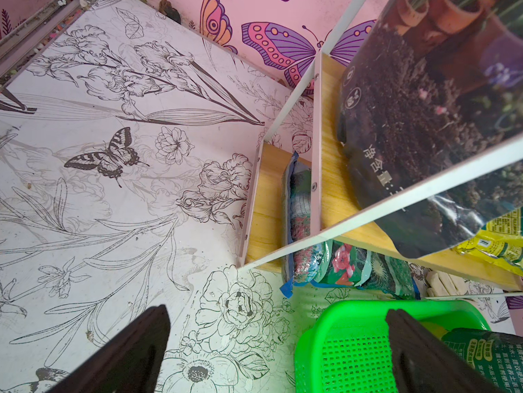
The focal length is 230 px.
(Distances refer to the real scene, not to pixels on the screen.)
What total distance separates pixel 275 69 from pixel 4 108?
444 mm

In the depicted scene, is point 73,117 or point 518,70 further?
point 73,117

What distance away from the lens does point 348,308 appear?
0.278 metres

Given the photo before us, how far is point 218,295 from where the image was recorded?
0.323 metres

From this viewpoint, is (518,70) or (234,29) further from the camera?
(234,29)

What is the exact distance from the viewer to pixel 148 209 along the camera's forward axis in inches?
12.89

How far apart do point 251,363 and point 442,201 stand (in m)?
0.297

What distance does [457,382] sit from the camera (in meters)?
0.062

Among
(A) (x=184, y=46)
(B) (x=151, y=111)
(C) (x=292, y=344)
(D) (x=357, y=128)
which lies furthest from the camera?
(A) (x=184, y=46)

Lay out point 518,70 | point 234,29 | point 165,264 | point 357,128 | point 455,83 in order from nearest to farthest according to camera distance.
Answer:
point 518,70, point 455,83, point 357,128, point 165,264, point 234,29

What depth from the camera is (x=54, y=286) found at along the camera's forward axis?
10.41 inches

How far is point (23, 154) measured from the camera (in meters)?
0.295

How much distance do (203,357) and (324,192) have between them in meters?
0.249

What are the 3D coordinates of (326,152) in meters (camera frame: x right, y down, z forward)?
(0.054, -0.035, 0.189)

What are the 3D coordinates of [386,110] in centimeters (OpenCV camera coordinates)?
(8.5, -5.5, 15.0)

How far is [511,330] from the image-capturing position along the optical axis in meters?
0.547

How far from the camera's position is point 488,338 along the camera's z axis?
0.295m

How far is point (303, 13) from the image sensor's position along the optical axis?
41.6 cm

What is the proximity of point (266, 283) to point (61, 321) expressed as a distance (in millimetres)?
234

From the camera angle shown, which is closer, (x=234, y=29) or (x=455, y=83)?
(x=455, y=83)

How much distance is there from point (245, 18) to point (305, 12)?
121mm

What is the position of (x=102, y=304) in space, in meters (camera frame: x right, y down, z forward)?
(-0.175, 0.112, 0.274)

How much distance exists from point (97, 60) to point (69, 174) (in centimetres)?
18.4
